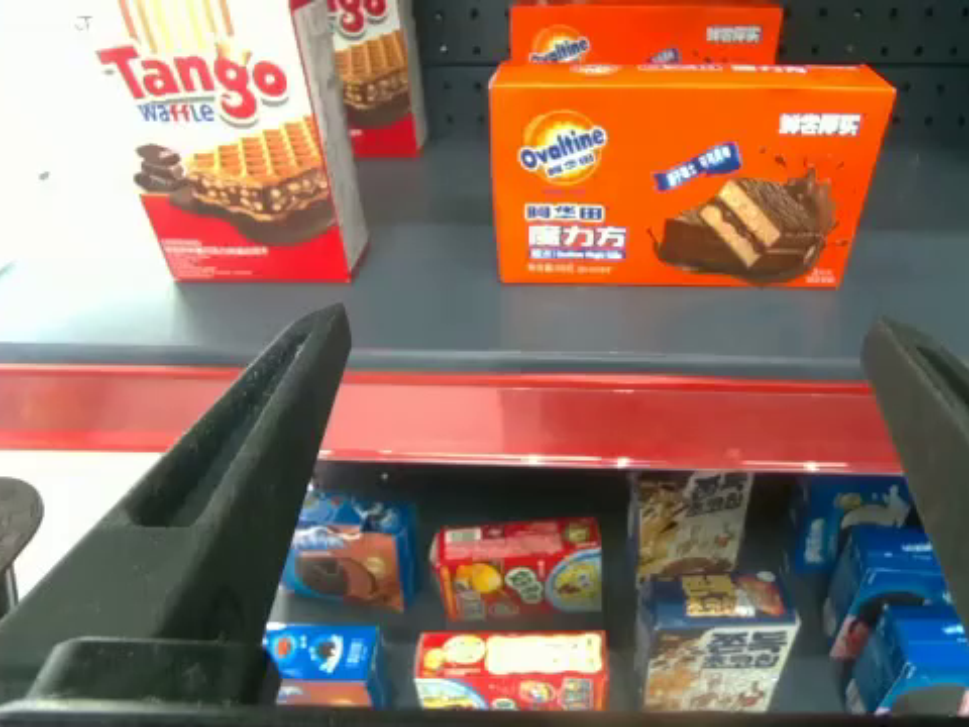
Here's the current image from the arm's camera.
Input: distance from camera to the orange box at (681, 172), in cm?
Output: 30 cm
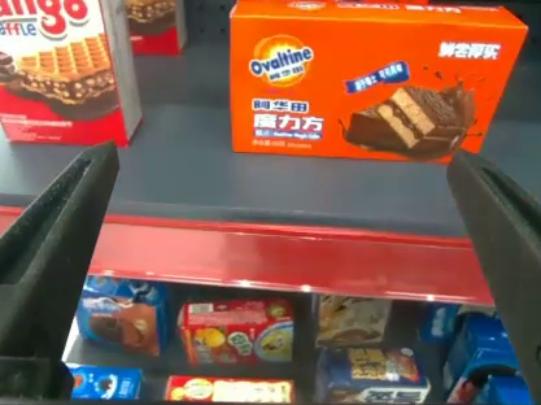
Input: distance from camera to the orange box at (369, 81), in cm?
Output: 26 cm
